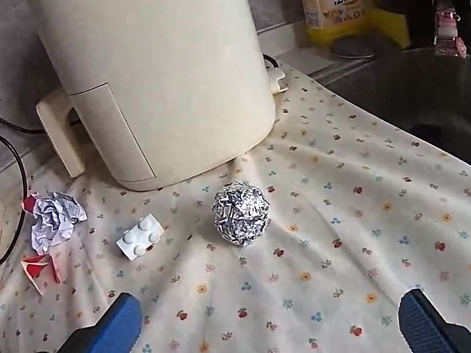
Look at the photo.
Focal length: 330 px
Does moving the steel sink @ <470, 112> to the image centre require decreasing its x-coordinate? Yes
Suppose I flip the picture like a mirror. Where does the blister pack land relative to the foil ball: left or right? Right
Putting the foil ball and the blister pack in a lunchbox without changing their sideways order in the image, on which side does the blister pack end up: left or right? Left
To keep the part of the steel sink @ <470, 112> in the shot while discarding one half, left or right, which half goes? Left
